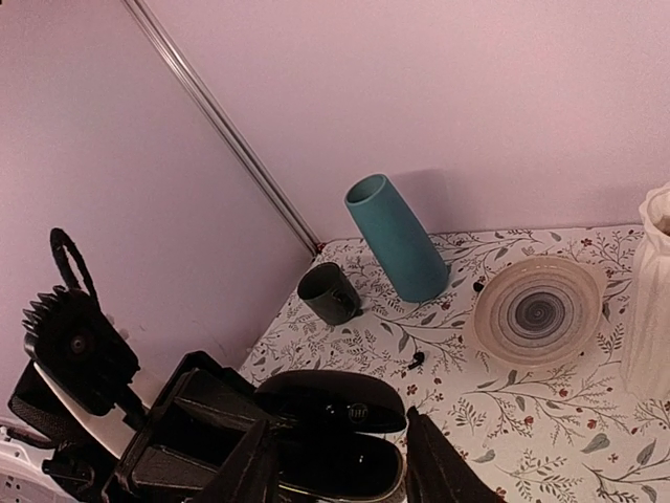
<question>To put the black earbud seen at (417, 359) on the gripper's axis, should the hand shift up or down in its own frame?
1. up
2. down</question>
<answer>2</answer>
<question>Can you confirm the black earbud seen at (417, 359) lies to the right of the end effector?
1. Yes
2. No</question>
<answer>1</answer>
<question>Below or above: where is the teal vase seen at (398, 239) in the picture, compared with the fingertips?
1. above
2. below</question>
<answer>1</answer>
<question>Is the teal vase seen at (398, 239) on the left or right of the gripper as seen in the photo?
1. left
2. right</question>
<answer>2</answer>
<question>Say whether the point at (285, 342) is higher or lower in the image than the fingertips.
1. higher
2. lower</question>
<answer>1</answer>
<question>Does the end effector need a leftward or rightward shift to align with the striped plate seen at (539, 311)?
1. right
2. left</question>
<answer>1</answer>
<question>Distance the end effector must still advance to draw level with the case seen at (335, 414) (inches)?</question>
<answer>0.5 in</answer>
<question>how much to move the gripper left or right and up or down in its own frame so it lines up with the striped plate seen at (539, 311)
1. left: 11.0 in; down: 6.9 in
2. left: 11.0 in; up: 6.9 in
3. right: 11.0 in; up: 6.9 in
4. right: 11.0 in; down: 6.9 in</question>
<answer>4</answer>
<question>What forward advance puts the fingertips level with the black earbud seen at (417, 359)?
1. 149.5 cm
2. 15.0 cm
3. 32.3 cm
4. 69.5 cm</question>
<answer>3</answer>
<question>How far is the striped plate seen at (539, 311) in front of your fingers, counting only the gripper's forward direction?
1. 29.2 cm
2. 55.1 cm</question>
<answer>1</answer>
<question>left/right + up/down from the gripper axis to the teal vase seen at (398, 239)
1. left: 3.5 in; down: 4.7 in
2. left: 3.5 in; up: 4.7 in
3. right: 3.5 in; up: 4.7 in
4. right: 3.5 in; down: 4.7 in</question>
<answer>4</answer>
